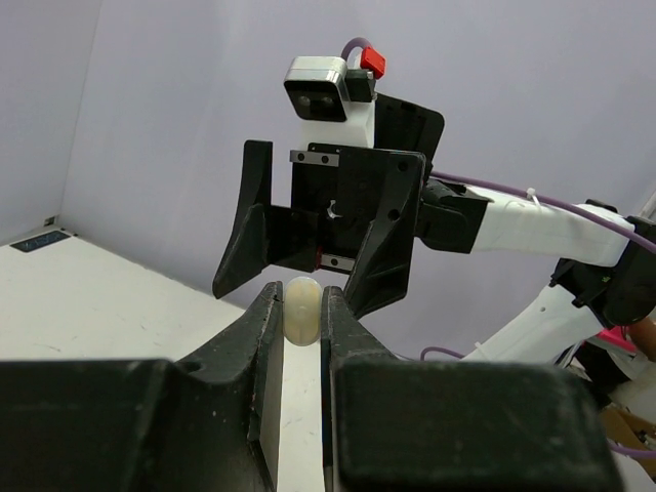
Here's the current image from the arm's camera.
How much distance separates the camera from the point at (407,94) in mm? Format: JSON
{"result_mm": 691}
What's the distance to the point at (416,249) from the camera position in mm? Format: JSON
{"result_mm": 779}
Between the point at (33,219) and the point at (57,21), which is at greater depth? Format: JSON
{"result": "point at (33,219)"}
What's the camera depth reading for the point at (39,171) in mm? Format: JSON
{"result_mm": 747}
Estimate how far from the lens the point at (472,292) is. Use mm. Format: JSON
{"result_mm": 792}
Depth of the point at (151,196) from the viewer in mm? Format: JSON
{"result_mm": 812}
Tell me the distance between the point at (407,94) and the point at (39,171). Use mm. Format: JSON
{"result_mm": 691}
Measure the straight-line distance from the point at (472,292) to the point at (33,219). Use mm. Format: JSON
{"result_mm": 879}
